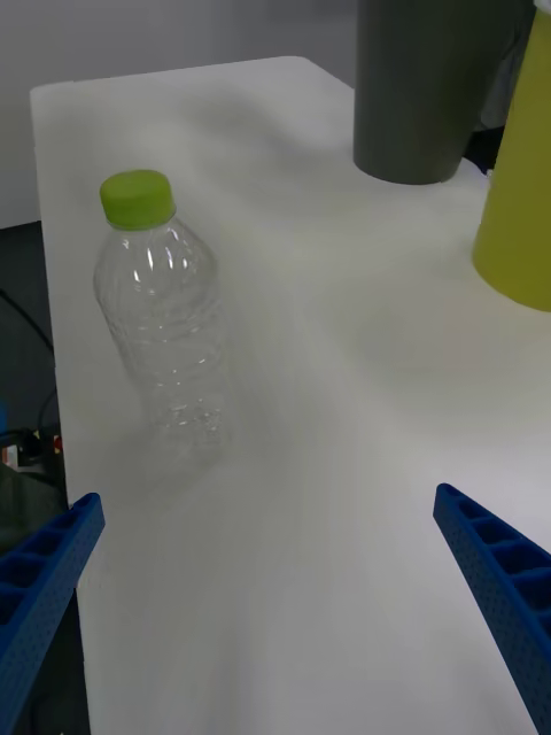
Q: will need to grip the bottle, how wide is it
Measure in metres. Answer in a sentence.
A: From the image, the width of the bottle is estimated at 0.058 m.
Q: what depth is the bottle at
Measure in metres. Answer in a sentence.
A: The photo places the bottle at a depth of 0.232 m.
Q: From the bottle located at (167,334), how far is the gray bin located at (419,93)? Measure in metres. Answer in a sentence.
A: The straight-line distance between the bottle and the gray bin is 0.491 m.
